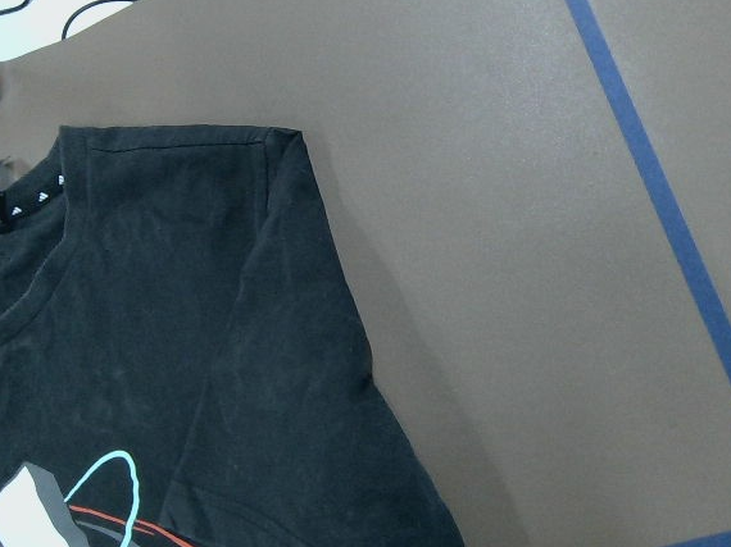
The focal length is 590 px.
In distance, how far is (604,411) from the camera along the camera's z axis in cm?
27.4

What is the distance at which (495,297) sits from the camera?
297mm

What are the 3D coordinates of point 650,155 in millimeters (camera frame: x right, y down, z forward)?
(139, -58, 285)

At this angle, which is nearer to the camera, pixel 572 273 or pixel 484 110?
pixel 572 273

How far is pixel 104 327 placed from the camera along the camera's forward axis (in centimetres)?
36.2

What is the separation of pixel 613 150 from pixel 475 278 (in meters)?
0.094

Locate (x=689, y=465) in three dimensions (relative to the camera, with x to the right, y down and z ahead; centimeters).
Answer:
(14.3, 8.5, 26.0)

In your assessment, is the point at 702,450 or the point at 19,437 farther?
the point at 19,437

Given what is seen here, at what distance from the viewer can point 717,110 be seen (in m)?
0.278

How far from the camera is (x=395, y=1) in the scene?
34.1 centimetres

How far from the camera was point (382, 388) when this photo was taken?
30.7cm

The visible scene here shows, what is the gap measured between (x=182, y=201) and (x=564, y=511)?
0.267 m

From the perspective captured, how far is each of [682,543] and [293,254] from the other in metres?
0.228

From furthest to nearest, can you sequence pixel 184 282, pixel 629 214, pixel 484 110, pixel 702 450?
1. pixel 184 282
2. pixel 484 110
3. pixel 629 214
4. pixel 702 450

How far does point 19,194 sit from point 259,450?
0.789ft

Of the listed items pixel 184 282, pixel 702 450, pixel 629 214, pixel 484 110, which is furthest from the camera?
pixel 184 282

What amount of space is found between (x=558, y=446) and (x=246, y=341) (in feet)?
0.551

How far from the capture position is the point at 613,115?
0.962 ft

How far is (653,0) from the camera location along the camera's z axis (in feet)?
0.970

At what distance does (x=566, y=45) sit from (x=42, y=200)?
337mm

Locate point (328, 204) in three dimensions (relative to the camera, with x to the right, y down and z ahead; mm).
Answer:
(-21, -39, 334)

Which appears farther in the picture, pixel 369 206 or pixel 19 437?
pixel 19 437

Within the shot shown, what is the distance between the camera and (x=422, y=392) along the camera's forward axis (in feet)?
0.985
